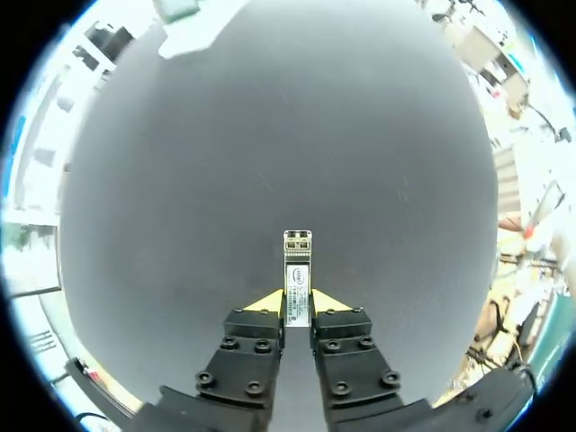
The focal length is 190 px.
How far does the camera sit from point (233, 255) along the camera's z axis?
0.118 m

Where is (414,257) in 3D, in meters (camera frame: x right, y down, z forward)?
(0.085, 0.027, 0.116)

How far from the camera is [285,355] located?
0.366ft

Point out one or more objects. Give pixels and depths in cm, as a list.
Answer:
- optical module (299, 267): 10.2 cm
- dark table (288, 136): 12.2 cm

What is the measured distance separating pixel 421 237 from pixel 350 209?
0.060 m

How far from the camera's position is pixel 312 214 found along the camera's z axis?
0.389 feet

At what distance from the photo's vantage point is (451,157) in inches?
4.78

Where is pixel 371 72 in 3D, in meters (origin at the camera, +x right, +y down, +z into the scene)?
(0.069, -0.137, 0.126)

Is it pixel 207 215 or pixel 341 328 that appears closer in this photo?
pixel 341 328

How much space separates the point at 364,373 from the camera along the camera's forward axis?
0.046m

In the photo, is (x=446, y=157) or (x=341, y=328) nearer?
(x=341, y=328)

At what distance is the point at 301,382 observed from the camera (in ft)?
0.355

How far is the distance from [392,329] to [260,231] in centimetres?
12.1

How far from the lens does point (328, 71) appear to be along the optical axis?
0.126 metres

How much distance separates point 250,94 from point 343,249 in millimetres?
137

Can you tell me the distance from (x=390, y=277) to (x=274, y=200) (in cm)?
9.5

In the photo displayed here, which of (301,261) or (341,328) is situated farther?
(301,261)

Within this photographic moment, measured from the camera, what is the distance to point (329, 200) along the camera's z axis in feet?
0.391
